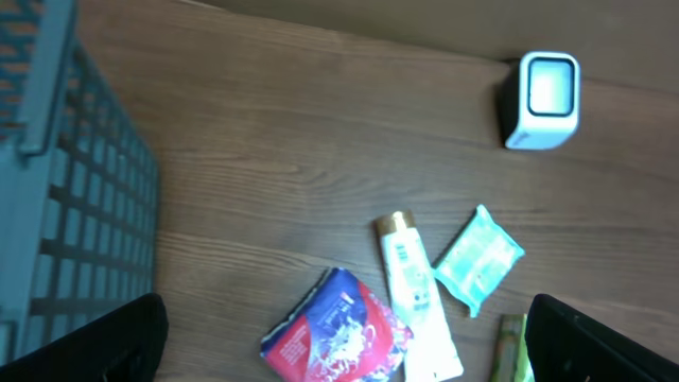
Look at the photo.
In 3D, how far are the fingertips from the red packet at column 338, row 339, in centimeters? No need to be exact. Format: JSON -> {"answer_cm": 31}
